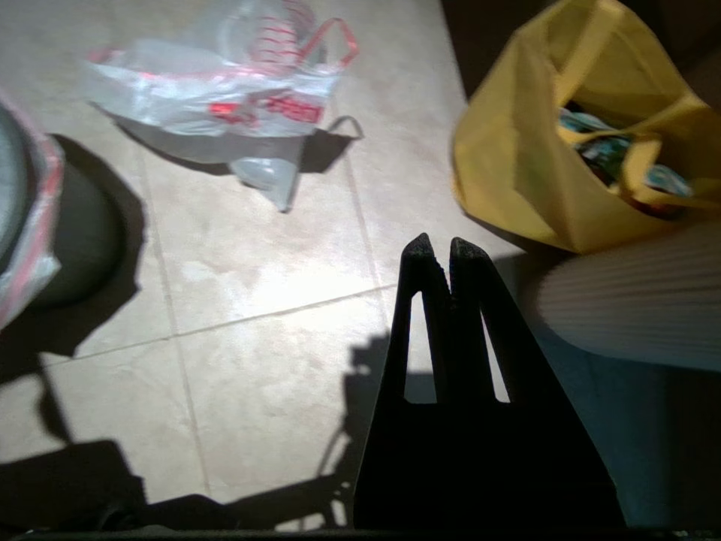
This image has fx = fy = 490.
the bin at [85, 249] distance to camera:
64.4 cm.
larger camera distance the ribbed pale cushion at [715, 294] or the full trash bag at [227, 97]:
The full trash bag.
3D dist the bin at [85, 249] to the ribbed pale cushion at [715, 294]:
68.9 cm.
